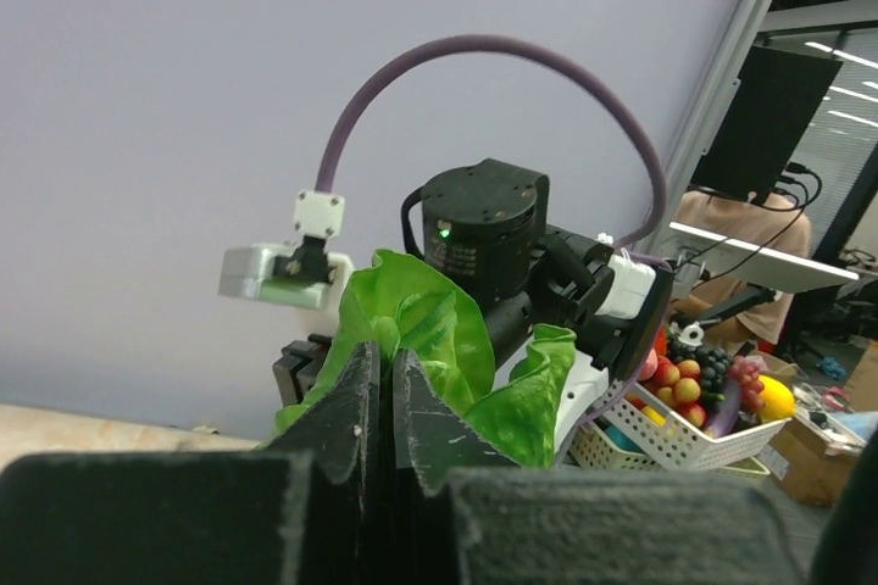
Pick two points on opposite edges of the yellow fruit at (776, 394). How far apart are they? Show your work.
True span ≈ 6.2 cm
Endpoints: (776, 380), (776, 419)
Span in pixels = 419 − 380 = 39 px
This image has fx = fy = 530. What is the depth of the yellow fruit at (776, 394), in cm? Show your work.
Distance = focal length × true span / span in pixels = 530 × 6.2 / 39 = 84.3 cm
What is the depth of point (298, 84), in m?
0.636
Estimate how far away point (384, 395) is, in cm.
11.6
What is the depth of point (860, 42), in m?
4.045
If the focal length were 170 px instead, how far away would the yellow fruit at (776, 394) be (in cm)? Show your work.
Distance = focal length × true span / span in pixels = 170 × 6.2 / 39 = 27.0 cm
